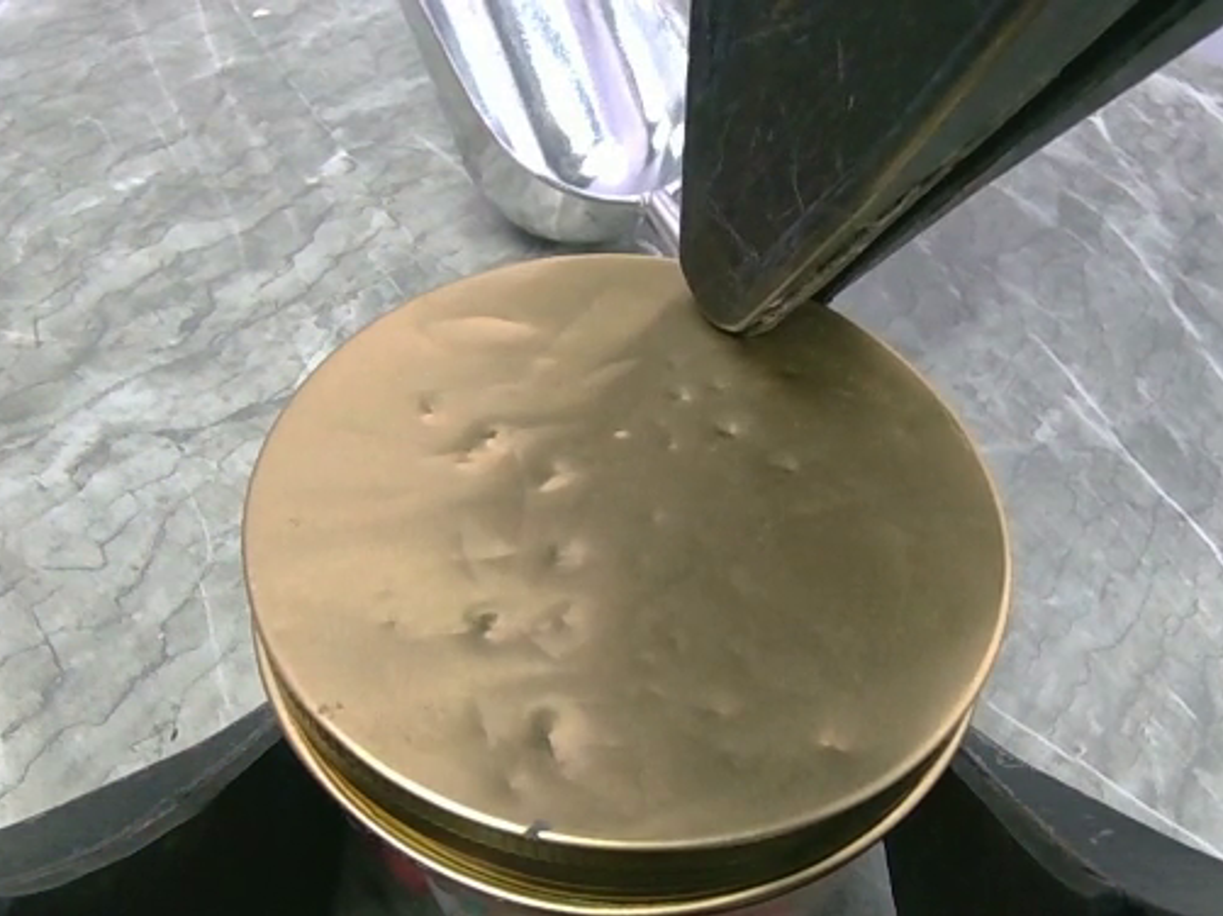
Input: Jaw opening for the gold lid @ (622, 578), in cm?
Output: 7.7 cm, roughly.
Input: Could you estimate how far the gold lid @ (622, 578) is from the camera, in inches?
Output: 3.7 in or so.
